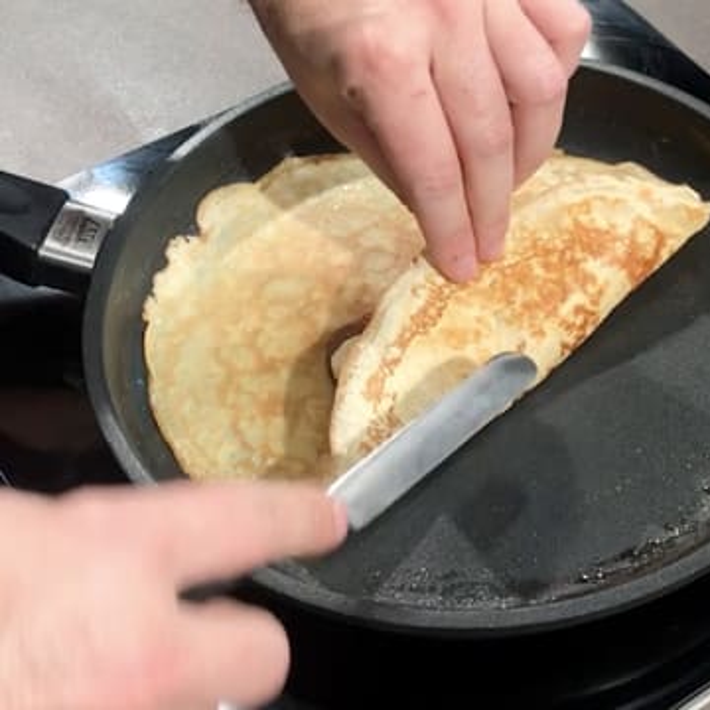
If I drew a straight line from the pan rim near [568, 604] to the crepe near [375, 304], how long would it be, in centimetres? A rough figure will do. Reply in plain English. The distance of the pan rim near [568, 604] from the crepe near [375, 304] is about 18 cm.
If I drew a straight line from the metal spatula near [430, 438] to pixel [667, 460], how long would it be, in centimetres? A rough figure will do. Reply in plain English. The distance of the metal spatula near [430, 438] from pixel [667, 460] is about 10 cm.
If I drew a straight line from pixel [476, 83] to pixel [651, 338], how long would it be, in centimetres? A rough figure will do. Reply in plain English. The distance of pixel [476, 83] from pixel [651, 338] is about 16 cm.
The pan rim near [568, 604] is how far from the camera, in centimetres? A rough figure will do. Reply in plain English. The distance from the camera to the pan rim near [568, 604] is 59 cm.
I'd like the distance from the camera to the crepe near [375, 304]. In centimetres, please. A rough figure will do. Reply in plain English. Relative to the camera, the crepe near [375, 304] sits at a depth of 72 cm.
